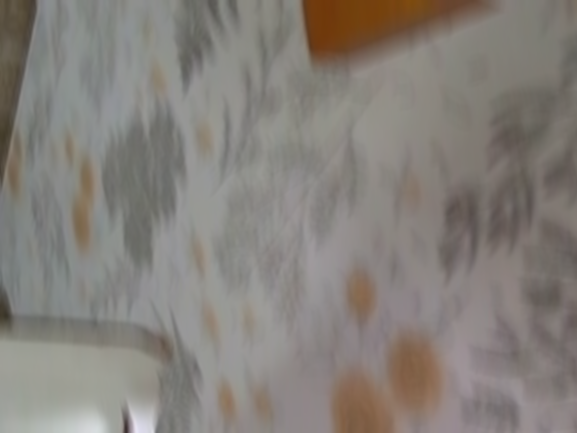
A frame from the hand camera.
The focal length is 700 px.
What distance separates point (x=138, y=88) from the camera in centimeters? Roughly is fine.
Close to 42 cm.

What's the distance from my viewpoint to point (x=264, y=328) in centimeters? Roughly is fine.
Roughly 33 cm.

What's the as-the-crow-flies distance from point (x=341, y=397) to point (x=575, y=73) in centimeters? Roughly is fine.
It's about 16 cm.

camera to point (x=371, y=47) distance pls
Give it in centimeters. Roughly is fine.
Roughly 23 cm.

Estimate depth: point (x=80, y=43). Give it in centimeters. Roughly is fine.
I'd say 49 cm.

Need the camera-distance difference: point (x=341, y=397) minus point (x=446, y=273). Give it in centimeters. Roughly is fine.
Around 6 cm deeper.

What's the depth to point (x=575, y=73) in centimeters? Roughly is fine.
18 cm.

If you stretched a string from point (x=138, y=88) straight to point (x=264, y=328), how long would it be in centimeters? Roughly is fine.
Estimated: 17 cm.

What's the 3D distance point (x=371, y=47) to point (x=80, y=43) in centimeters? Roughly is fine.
I'd say 31 cm.

